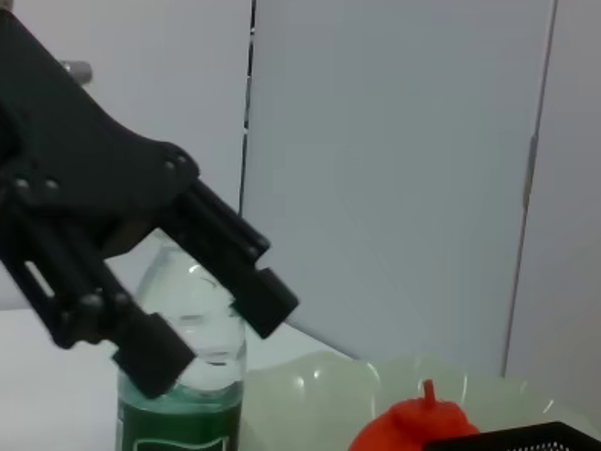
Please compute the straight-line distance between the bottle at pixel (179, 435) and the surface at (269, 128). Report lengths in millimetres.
roughly 527 millimetres
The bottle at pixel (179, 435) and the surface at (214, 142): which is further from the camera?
the surface at (214, 142)
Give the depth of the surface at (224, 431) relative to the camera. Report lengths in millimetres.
roughly 433 millimetres
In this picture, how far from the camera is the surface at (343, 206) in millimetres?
roughly 808 millimetres
